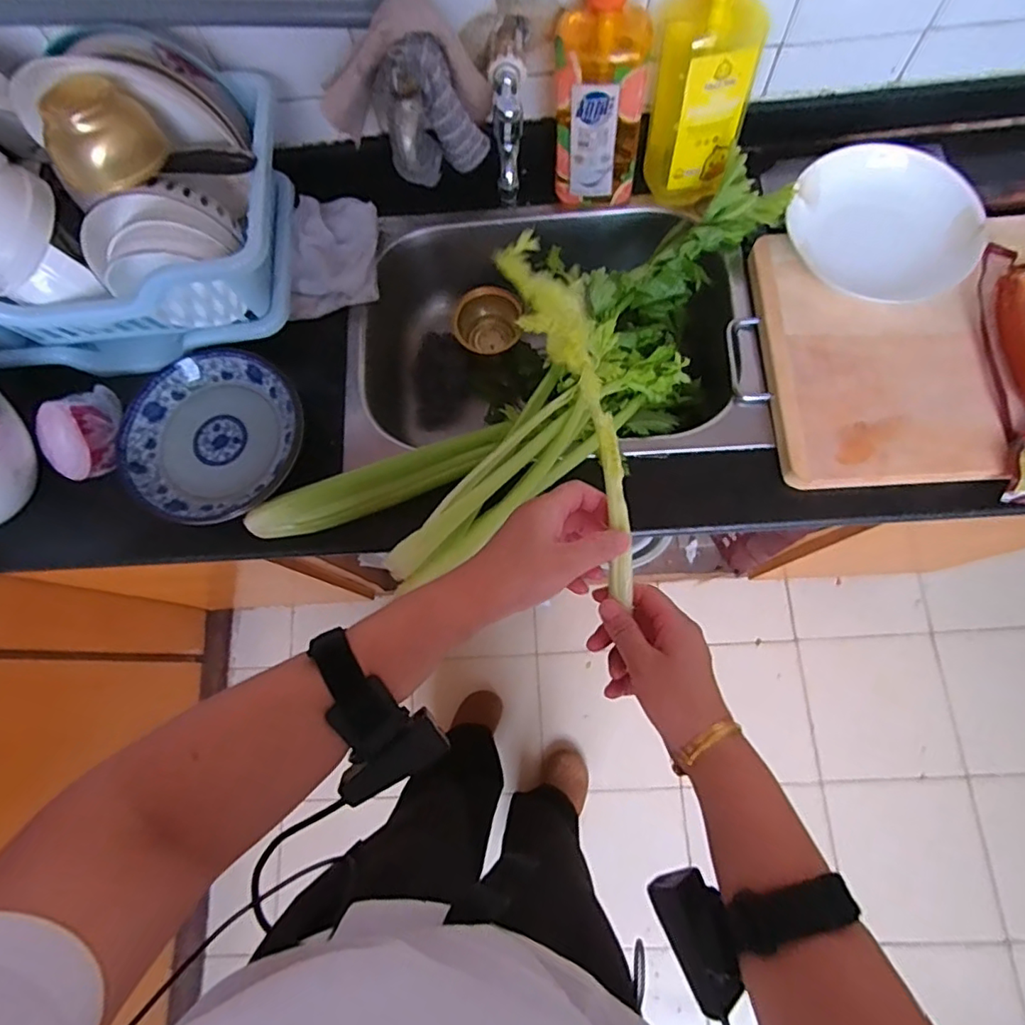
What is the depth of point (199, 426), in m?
0.608
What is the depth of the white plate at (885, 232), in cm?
61.2
